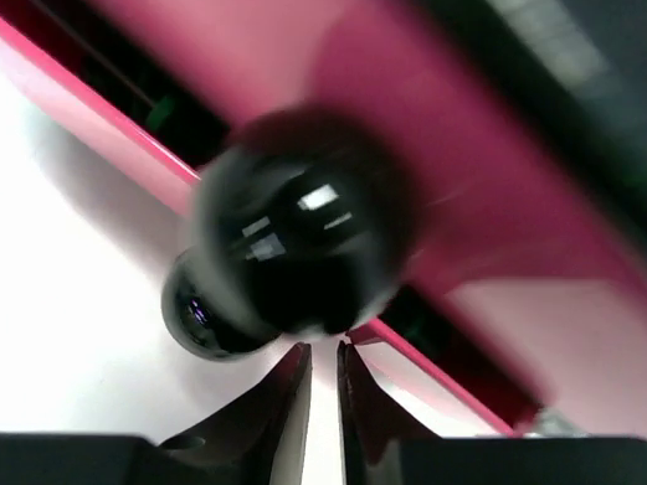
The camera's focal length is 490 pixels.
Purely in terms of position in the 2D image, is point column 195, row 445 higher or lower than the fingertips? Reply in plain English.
Point column 195, row 445 is lower in the 2D image.

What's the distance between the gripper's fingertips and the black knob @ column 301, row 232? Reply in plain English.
Estimated at 0.07 metres.

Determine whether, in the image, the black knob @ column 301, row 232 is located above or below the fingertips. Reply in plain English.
In the image, the black knob @ column 301, row 232 is above the fingertips.

